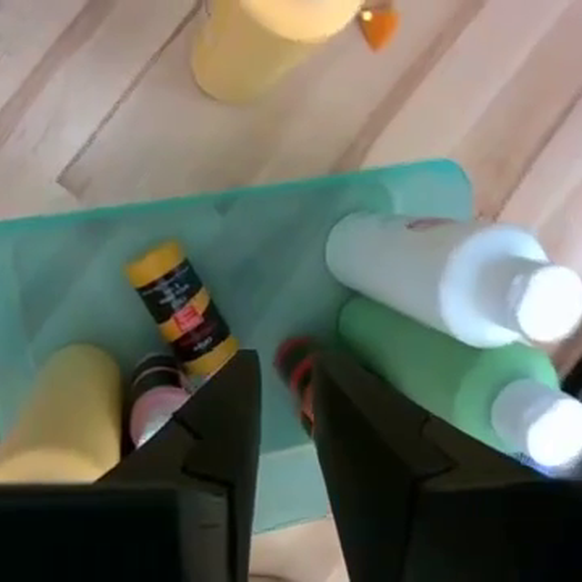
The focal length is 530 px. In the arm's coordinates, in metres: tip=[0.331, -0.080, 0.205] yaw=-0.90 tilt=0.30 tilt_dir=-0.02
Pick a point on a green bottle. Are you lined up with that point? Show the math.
Green bottle: at (487, 388)
Spot straight below the gripper: (200, 276)
Offset right in the picture ≈ 0.101 m
Offset up in the picture ≈ -0.035 m
Picture right, in the arm's axes = (cos(yaw), sin(yaw)) = (cos(-0.90), sin(-0.90)) = (0.622, -0.783)
Picture up, in the arm's axes = (-sin(yaw), cos(yaw)) = (0.783, 0.622)
Move = offset right × picture right + offset up × picture up = 0.101 × (0.622, -0.783) + (-0.035) × (0.783, 0.622) = (0.035, -0.101) m
New position = tip + move = (0.331, -0.080) + (0.035, -0.101) = (0.366, -0.181) m
Distance to move = √(0.035² + (-0.101)²) = 0.107 m
Lined up (within 0.02 m)? 0.107 ≥ 0.02, so no
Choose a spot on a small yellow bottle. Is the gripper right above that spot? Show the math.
Small yellow bottle: at (261, 34)
Spot straight below the gripper: (200, 276)
Offset right in the picture ≈ 0.010 m
Offset up in the picture ≈ 0.095 m
Picture right, in the arm's axes = (cos(yaw), sin(yaw)) = (cos(-0.90), sin(-0.90)) = (0.622, -0.783)
Picture up, in the arm's axes = (-sin(yaw), cos(yaw)) = (0.783, 0.622)
Move = offset right × picture right + offset up × picture up = 0.010 × (0.622, -0.783) + 0.095 × (0.783, 0.622) = (0.081, 0.051) m
New position = tip + move = (0.331, -0.080) + (0.081, 0.051) = (0.412, -0.029) m
Distance to move = √(0.081² + 0.051²) = 0.096 m
Lined up (within 0.02 m)? 0.096 ≥ 0.02, so no
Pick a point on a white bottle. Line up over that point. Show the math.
White bottle: at (466, 275)
Spot straight below the gripper: (200, 276)
Offset right in the picture ≈ 0.085 m
Offset up in the picture ≈ 0.012 m
Picture right, in the arm's axes = (cos(yaw), sin(yaw)) = (cos(-0.90), sin(-0.90)) = (0.622, -0.783)
Picture up, in the arm's axes = (-sin(yaw), cos(yaw)) = (0.783, 0.622)
Move = offset right × picture right + offset up × picture up = 0.085 × (0.622, -0.783) + 0.012 × (0.783, 0.622) = (0.062, -0.059) m
New position = tip + move = (0.331, -0.080) + (0.062, -0.059) = (0.393, -0.139) m
Distance to move = √(0.062² + (-0.059)²) = 0.086 m
Lined up already (within 0.02 m)? 0.086 ≥ 0.02, so no
